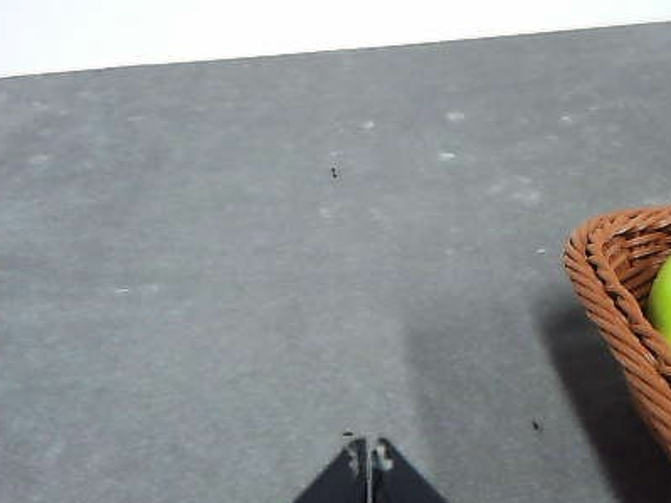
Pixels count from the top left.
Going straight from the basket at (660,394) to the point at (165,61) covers 611 millimetres.
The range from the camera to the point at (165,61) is 725 millimetres.
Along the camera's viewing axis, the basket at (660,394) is 207 millimetres out.
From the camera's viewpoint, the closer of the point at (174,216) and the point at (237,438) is the point at (237,438).
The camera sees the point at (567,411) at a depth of 295 millimetres.
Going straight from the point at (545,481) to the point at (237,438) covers 119 millimetres.
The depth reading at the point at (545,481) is 265 millimetres.
